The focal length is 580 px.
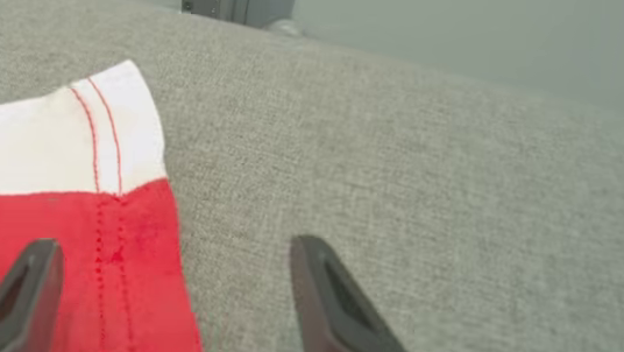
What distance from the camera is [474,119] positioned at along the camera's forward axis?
211mm

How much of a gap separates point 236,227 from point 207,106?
2.08 inches

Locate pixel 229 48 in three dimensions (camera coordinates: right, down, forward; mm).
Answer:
(-30, -47, 215)

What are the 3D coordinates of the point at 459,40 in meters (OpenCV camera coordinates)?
(0.119, -0.113, 0.541)

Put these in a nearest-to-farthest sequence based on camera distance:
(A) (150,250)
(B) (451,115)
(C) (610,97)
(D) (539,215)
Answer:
1. (A) (150,250)
2. (D) (539,215)
3. (B) (451,115)
4. (C) (610,97)

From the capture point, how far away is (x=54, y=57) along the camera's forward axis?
0.187 m

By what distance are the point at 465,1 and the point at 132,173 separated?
0.438m

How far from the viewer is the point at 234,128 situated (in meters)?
0.178

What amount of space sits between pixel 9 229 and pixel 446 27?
18.71 inches

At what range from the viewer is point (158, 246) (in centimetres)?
12.6

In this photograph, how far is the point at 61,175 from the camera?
131 millimetres

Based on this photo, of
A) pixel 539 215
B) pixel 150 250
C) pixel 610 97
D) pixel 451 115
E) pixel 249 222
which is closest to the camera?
pixel 150 250

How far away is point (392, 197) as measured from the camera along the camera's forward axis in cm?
17.1

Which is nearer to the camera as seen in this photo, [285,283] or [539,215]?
[285,283]

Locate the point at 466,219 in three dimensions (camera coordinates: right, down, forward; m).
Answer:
(0.040, 0.012, 0.172)

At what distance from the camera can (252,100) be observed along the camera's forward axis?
19.1cm

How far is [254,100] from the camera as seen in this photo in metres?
0.192

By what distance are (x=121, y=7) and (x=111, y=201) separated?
121 mm

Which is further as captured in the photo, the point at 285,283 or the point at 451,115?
the point at 451,115

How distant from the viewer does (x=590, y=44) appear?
20.77 inches

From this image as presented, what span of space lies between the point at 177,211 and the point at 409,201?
65mm

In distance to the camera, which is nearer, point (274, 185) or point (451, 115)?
point (274, 185)

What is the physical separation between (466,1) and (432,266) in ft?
1.337
